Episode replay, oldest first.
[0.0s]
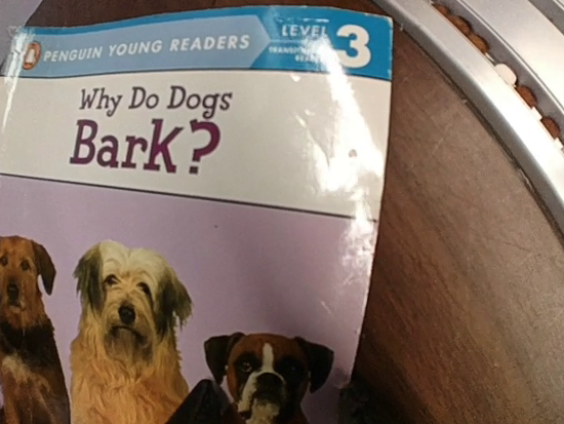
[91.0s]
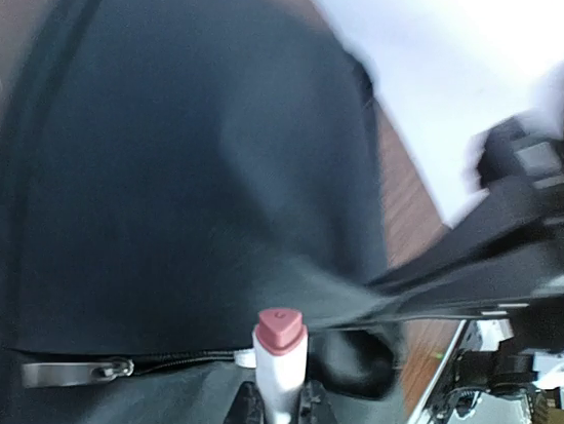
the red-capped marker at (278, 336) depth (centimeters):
8
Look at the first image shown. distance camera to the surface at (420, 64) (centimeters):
9
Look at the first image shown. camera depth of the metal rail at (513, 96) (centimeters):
8
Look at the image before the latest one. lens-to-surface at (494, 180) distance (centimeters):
8
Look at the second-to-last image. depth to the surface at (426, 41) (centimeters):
9
